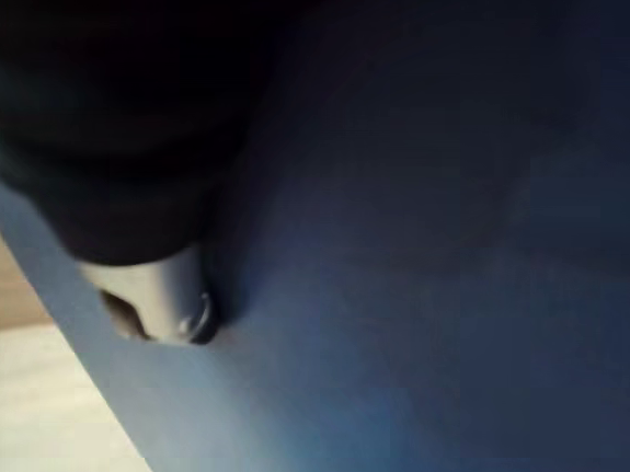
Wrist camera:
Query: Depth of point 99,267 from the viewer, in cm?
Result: I'd say 7.6 cm.
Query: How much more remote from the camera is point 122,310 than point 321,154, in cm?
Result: Something like 2.3 cm.
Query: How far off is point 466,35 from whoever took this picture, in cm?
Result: That's 4.5 cm.
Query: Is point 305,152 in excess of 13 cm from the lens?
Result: Nope.
